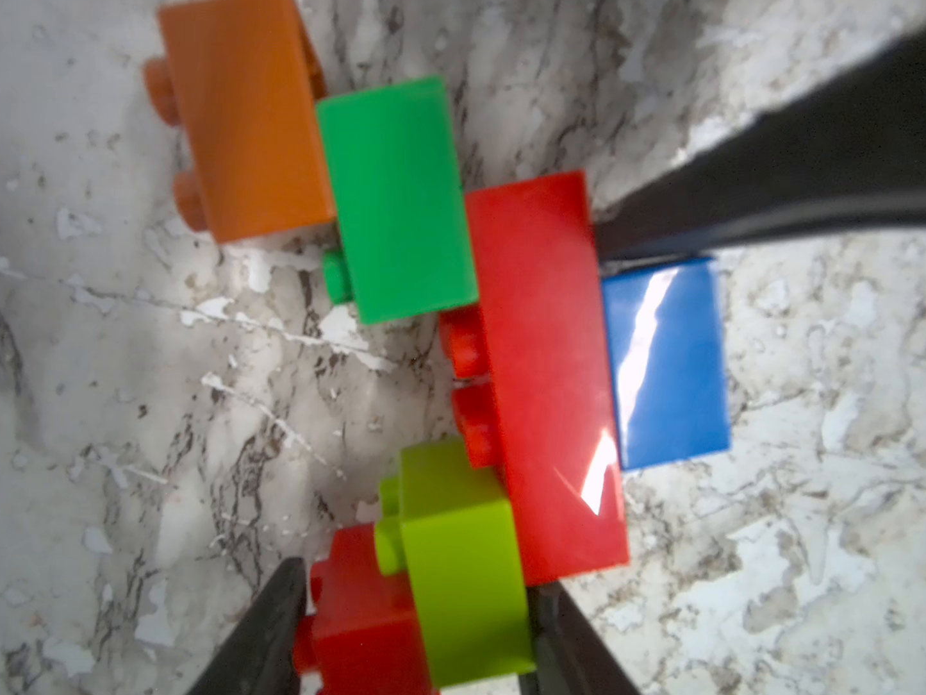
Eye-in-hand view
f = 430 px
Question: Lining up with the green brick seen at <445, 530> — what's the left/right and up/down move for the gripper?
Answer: You'd go 0.6 centimeters right and 2.8 centimeters up.

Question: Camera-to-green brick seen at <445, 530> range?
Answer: Its depth is about 7.2 centimeters.

